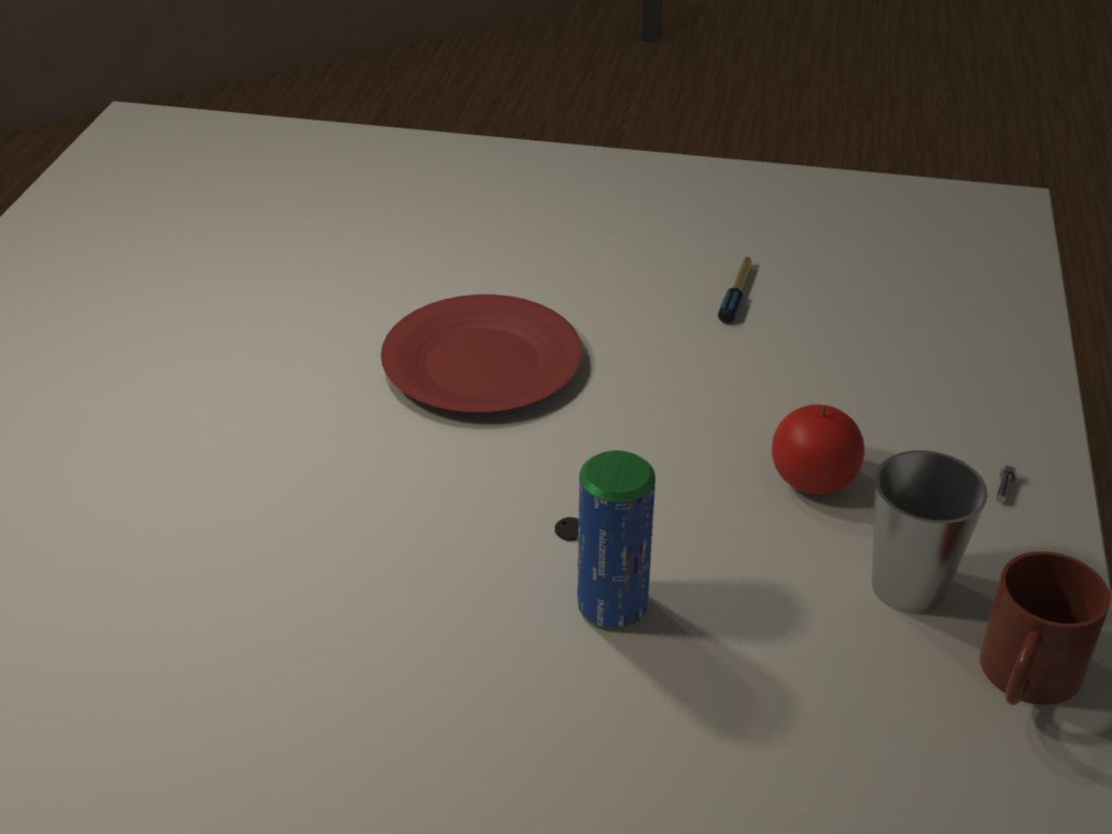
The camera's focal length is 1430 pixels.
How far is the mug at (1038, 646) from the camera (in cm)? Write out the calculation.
True size ≈ 10.6 cm
Endpoints: (1023, 700), (1065, 555)
Size in the image = √((1065 − 1023)² + (700 − 555)²) = 151 px
Depth = focal length × true size ÷ size in the image = 1430 × 10.6 ÷ 151 = 100.4 cm
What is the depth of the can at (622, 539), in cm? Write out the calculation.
True size ≈ 5.2 cm
Endpoints: (579, 538), (652, 540)
Size in the image = √((652 − 579)² + (540 − 538)²) = 73 px
Depth = focal length × true size ÷ size in the image = 1430 × 5.2 ÷ 73 = 101.9 cm
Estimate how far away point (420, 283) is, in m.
1.421
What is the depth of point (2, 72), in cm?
327.1
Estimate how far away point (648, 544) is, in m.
1.016
